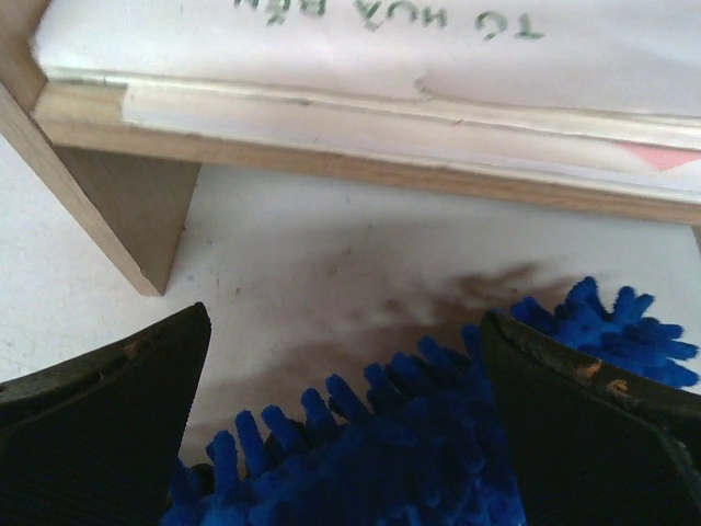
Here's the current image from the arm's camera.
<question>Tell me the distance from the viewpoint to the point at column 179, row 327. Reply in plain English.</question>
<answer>The camera is 12.2 centimeters from the point at column 179, row 327.</answer>
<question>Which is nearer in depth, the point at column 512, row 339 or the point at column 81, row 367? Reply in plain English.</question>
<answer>Pretty sure it's the point at column 81, row 367.</answer>
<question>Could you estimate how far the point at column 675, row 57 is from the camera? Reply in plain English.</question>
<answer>12.4 centimeters from the camera.</answer>
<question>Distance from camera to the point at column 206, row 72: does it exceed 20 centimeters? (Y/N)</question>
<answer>N</answer>
